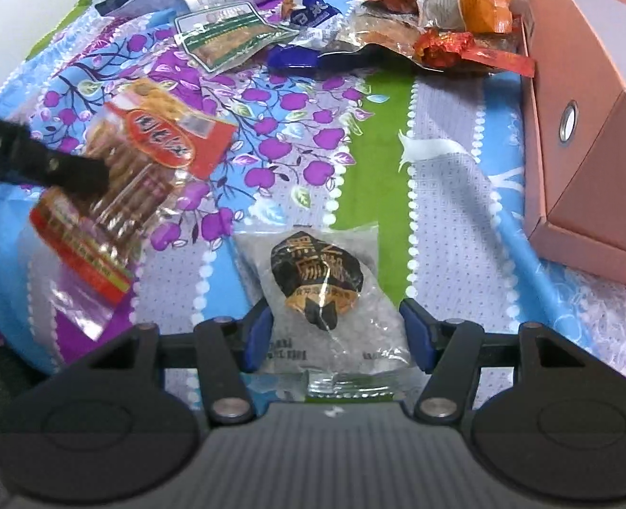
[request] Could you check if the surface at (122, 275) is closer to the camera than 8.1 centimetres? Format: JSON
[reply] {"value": false}
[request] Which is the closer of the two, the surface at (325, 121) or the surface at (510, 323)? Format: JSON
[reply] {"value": "surface at (510, 323)"}
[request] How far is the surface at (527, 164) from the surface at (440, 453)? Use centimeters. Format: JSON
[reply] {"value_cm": 23.2}
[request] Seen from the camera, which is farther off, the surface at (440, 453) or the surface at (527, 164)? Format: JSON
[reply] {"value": "surface at (527, 164)"}
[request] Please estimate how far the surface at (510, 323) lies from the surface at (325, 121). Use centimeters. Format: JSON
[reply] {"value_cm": 18.4}
